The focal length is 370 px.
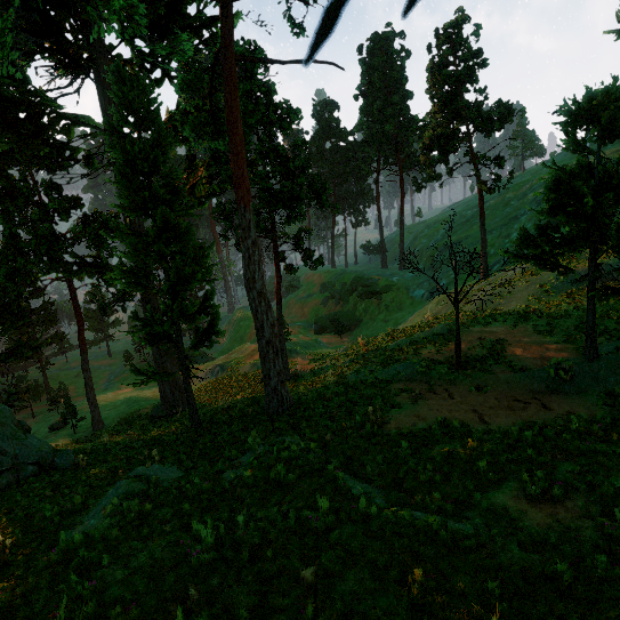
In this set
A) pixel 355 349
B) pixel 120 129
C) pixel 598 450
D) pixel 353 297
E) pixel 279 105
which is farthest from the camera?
pixel 353 297

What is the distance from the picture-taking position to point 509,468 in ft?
28.7

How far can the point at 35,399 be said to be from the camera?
48.3 m

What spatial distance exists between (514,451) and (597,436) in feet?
6.46

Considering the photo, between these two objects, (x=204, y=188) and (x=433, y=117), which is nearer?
(x=204, y=188)

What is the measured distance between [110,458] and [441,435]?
1423cm

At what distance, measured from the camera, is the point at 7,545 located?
7.98 meters

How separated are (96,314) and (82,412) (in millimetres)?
30243

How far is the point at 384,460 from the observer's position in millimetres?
10257

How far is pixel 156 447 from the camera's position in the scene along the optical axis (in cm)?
1634

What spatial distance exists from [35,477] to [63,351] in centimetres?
6615

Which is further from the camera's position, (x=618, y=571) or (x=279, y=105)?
(x=279, y=105)

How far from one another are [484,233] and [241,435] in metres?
31.8

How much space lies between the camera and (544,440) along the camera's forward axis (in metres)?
9.95

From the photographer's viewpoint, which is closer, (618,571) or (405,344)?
(618,571)

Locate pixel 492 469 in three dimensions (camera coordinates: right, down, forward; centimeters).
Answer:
(432, 376, 887)

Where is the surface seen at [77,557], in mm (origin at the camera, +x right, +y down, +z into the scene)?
(-4374, 4632, 6961)

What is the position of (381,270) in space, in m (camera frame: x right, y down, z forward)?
(12.74, -7.23, 64.82)

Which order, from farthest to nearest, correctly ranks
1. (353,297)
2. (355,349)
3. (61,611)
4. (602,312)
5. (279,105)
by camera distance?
1. (353,297)
2. (355,349)
3. (279,105)
4. (602,312)
5. (61,611)

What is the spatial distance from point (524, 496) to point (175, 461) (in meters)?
11.1

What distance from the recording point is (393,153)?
206 feet

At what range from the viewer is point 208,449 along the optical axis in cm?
1394

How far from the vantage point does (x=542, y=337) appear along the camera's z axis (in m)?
17.5
